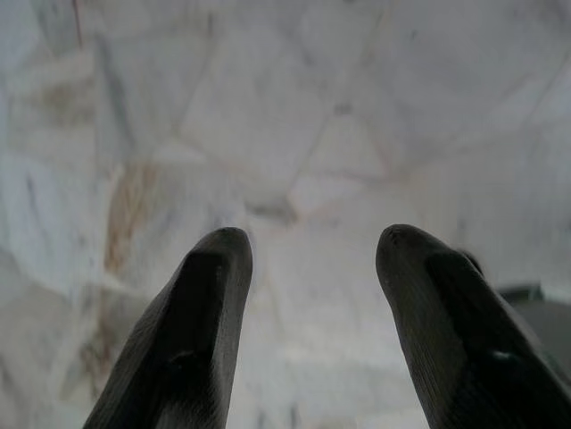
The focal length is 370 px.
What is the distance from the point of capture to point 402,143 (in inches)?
26.48

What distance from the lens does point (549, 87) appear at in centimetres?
60.4

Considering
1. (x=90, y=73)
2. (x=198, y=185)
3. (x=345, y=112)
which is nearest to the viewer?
(x=345, y=112)

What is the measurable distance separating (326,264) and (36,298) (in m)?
0.820

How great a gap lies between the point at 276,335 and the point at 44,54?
98.7 centimetres

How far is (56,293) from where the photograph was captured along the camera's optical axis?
3.145ft

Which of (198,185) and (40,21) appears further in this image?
(40,21)

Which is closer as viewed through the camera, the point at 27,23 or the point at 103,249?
the point at 103,249

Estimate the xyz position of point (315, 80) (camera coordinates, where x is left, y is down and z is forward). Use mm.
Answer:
(-56, -280, 759)

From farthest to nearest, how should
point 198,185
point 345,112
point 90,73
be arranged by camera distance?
1. point 90,73
2. point 198,185
3. point 345,112

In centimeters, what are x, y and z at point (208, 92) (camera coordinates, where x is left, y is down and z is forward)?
(18.4, -28.1, 83.3)

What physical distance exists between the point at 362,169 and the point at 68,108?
2.636 feet

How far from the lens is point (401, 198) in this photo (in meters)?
0.668

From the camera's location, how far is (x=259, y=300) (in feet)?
2.497

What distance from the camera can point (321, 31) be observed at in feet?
2.529

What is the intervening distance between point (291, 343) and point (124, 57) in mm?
794

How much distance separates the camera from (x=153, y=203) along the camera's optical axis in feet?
2.839

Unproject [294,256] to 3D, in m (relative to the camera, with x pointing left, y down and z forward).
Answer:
(-0.013, 0.083, 0.738)

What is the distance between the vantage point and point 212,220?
2.664ft

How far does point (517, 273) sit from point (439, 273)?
64.3 centimetres

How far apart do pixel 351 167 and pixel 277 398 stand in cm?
48.8

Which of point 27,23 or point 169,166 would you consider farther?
point 27,23

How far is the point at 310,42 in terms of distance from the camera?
775 mm
